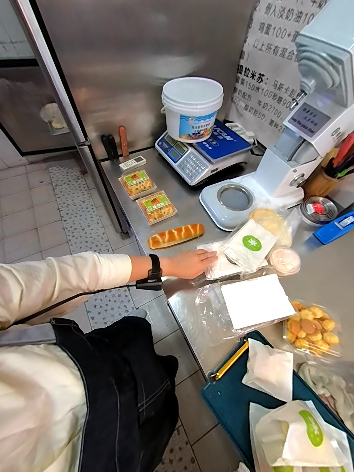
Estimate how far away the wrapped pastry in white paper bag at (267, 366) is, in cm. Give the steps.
Edge pixels: (249, 338), (291, 401)
True size ≈ 18.5 cm
Apparent size = √((291 − 249)² + (401 − 338)²) = 76 px
Focal length ≈ 180 px
Distance from the camera = focal length × true size / apparent size = 180 × 18.5 / 76 = 43.8 cm
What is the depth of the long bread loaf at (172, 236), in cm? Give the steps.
Edge pixels: (147, 244), (204, 228)
True size ≈ 20.9 cm
Apparent size = √((204 − 147)² + (244 − 228)²) = 59 px
Distance from the camera = focal length × true size / apparent size = 180 × 20.9 / 59 = 63.8 cm
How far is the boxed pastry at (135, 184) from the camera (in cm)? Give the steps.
Edge pixels: (130, 173), (145, 195)
True size ≈ 11.2 cm
Apparent size = √((145 − 130)² + (195 − 173)²) = 27 px
Distance from the camera = focal length × true size / apparent size = 180 × 11.2 / 27 = 74.7 cm
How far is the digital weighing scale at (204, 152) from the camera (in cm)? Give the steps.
Edge pixels: (155, 144), (251, 148)
True size ≈ 44.8 cm
Apparent size = √((251 − 155)² + (148 − 144)²) = 96 px
Distance from the camera = focal length × true size / apparent size = 180 × 44.8 / 96 = 84.0 cm
